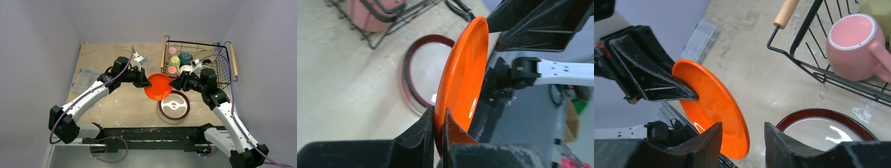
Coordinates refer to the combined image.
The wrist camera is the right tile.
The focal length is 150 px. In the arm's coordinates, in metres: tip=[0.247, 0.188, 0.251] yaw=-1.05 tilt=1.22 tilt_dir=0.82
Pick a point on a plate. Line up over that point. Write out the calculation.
Plate: pixel (713, 101)
Spot straight below the gripper: (810, 134)
Error right in the picture ≈ -0.067 m
Error up in the picture ≈ 0.038 m
Picture right, in the arm's axes = (cos(yaw), sin(yaw)) = (cos(-1.05), sin(-1.05)) = (0.498, -0.867)
Picture up, in the arm's axes = (-sin(yaw), cos(yaw)) = (0.867, 0.498)
Move = error right · picture right + error up · picture up = -0.067 · (0.498, -0.867) + 0.038 · (0.867, 0.498) = (0.000, 0.077) m
Goal = tip + move = (0.247, 0.188) + (0.000, 0.077) = (0.247, 0.265) m
Length of the move = √(0.000² + 0.077²) = 0.077 m
Lined up to begin with (within 0.02 m)? 0.077 ≥ 0.02, so no
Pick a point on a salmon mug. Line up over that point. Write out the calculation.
Salmon mug: pixel (855, 45)
Spot straight below the gripper: (810, 134)
Error right in the picture ≈ 0.107 m
Error up in the picture ≈ 0.104 m
Picture right, in the arm's axes = (cos(yaw), sin(yaw)) = (cos(-1.05), sin(-1.05)) = (0.498, -0.867)
Picture up, in the arm's axes = (-sin(yaw), cos(yaw)) = (0.867, 0.498)
Move = error right · picture right + error up · picture up = 0.107 · (0.498, -0.867) + 0.104 · (0.867, 0.498) = (0.143, -0.041) m
Goal = tip + move = (0.247, 0.188) + (0.143, -0.041) = (0.390, 0.147) m
Length of the move = √(0.143² + (-0.041)²) = 0.149 m
Lined up to begin with (within 0.02 m)? 0.149 ≥ 0.02, so no
